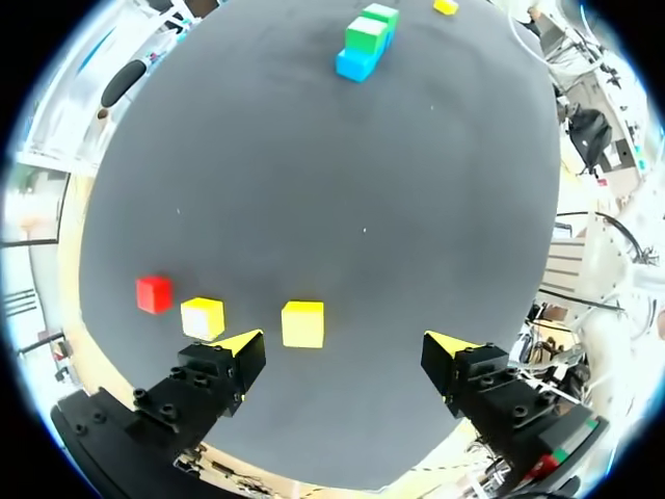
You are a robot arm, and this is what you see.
How far from the spot at pixel (354, 424) is the spot at pixel (440, 204) in cm?
roughly 25.2 cm
If you stretched a string from the spot at pixel (386, 130) straight to the spot at pixel (398, 332), how long would it be in cm?
roughly 18.8 cm
How far is the spot at pixel (446, 154) from me, looking through this camera in cm?
roughly 18.1 cm
